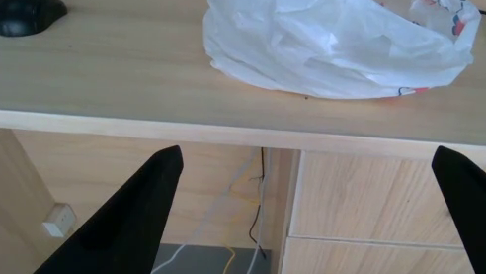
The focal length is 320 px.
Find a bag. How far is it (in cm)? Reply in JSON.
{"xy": [336, 35], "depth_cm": 22.7}
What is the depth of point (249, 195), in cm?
99.6
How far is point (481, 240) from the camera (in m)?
0.10
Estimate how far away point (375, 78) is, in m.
0.26
